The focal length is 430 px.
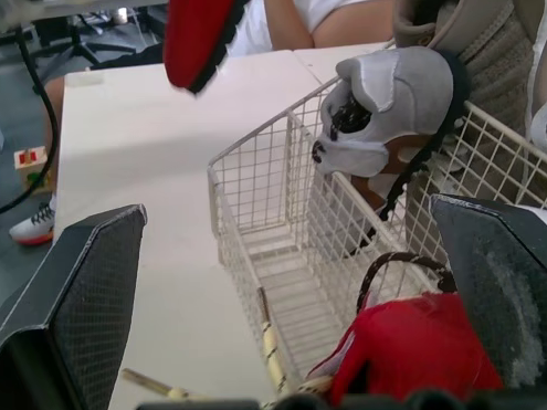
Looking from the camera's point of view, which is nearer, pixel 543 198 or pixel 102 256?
pixel 102 256

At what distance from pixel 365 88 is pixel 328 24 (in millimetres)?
801

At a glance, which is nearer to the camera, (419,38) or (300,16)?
(419,38)

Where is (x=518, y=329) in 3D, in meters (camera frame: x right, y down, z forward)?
(0.040, 0.020, 0.071)

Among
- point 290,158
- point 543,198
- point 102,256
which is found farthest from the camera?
point 290,158

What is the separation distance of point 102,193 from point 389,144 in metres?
0.349

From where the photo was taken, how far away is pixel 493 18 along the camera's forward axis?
0.217 meters

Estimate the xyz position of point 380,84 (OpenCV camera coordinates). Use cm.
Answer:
(5.3, -5.9, 21.4)

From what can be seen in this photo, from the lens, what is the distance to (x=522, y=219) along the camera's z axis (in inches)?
3.00

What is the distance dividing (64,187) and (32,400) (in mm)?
470

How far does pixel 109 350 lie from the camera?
0.247ft

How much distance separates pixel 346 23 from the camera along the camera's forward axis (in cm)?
92.3

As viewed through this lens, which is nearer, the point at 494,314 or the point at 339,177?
the point at 494,314

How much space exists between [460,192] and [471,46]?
85 mm

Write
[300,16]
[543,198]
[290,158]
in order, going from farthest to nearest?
[300,16], [290,158], [543,198]

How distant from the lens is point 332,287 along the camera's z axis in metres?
0.379

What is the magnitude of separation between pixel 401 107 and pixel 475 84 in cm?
5.1

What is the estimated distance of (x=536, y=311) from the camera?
0.067 m

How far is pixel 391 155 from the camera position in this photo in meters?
0.245

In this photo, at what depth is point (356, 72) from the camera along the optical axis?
0.219 m

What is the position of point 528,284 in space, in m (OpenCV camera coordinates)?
(0.040, 0.013, 0.069)

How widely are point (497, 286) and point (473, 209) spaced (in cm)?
1.6

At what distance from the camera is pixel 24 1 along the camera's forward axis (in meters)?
0.247
